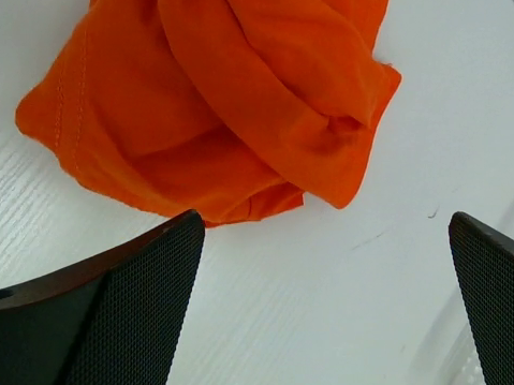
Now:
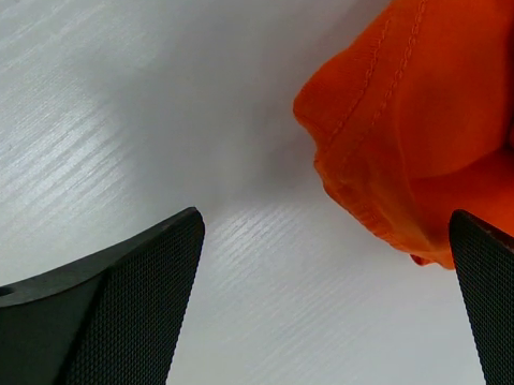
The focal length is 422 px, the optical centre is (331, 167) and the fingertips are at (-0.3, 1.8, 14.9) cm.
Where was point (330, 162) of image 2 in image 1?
[64, 160]
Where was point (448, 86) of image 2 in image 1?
[129, 84]
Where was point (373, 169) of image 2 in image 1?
[98, 158]
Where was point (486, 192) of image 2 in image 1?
[214, 155]
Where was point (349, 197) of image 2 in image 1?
[98, 185]
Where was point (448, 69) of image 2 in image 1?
[122, 72]
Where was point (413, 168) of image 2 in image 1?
[133, 148]
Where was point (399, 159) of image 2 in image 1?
[110, 144]
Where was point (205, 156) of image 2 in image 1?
out of view
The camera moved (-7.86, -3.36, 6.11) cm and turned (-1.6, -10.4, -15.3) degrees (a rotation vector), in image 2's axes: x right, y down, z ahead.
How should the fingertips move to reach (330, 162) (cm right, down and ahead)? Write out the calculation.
In image 1: (64, 160)
Lens distortion: small
With the camera's turn undone = (64, 160) rotated by (1.6, 10.4, 15.3) degrees = (171, 95)
Shift in x = 171 - 330 = -159 px
Pixels from centre = 171 - 331 = -160 px
Depth = (focal length · move right - pixels from centre · move ahead) / shift = (422 · (-7.86) - (-160) · 6.11) / (-159) = (-3316.92 - (-977.6)) / (-159) = -2339.32 / (-159) = 14.7 cm
Right of the camera = (x - centre x) · depth / focal length = (330 - 331) · 14.7 / 422 = 0.0 cm
Down from the camera = (y - centre y) · depth / focal length = (162 - 167) · 14.7 / 422 = -0.2 cm
From the fingertips = (right, down, depth) - fingertips = (0.0, -0.2, 14.7) - (-0.3, 1.8, 14.9) = (0.3, -2.0, -0.2) cm
If I closed now, would that point be between the fingertips? maybe
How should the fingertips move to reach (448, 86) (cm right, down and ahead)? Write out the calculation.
In image 1: (129, 84)
Lens distortion: small
With the camera's turn undone = (129, 84) rotated by (1.6, 10.4, 15.3) degrees = (243, 39)
Shift in x = 243 - 448 = -205 px
Pixels from centre = 243 - 331 = -88 px
Depth = (focal length · move right - pixels from centre · move ahead) / shift = (422 · (-7.86) - (-88) · 6.11) / (-205) = (-3316.92 - (-537.68)) / (-205) = -2779.24 / (-205) = 13.6 cm
Right of the camera = (x - centre x) · depth / focal length = (448 - 331) · 13.6 / 422 = 3.8 cm
Down from the camera = (y - centre y) · depth / focal length = (86 - 167) · 13.6 / 422 = -2.6 cm
From the fingertips = (right, down, depth) - fingertips = (3.8, -2.6, 13.6) - (-0.3, 1.8, 14.9) = (4.1, -4.4, -1.3) cm
If I closed now, would that point be between the fingertips? no
